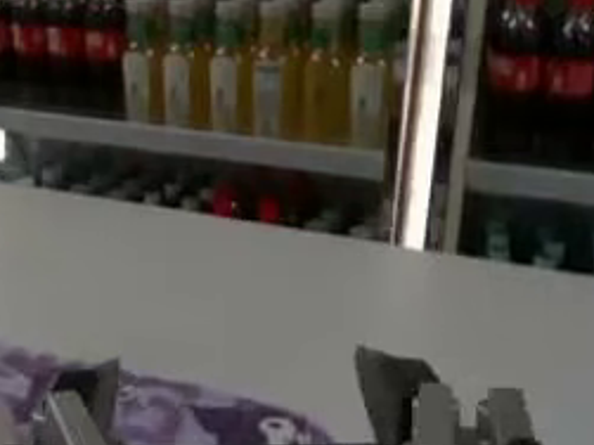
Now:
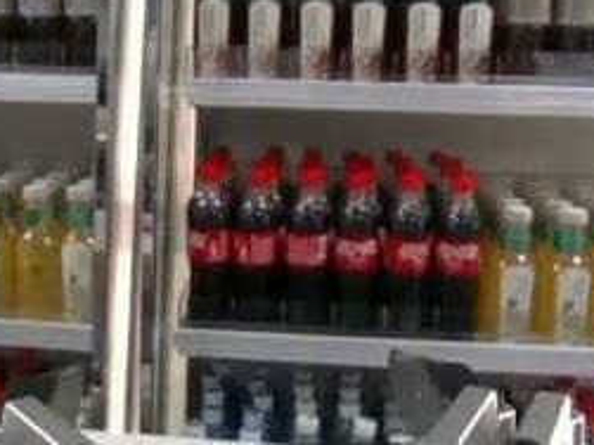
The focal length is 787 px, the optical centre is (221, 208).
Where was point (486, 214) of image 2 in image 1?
out of view
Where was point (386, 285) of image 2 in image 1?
out of view
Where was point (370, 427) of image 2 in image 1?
out of view
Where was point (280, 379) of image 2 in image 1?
[574, 227]
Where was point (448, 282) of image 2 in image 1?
out of view
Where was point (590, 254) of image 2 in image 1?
out of view
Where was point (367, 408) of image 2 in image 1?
out of view
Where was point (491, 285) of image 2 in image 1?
out of view
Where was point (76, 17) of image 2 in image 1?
out of view
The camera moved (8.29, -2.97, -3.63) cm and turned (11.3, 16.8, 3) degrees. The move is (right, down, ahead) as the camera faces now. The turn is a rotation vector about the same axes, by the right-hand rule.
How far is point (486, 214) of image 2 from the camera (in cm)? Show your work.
Same point in image 1: out of view, so can't triangulate
Depth ≈ 116.7 cm
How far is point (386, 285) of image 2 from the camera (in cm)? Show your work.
Same point in image 1: out of view, so can't triangulate
Depth ≈ 111.3 cm
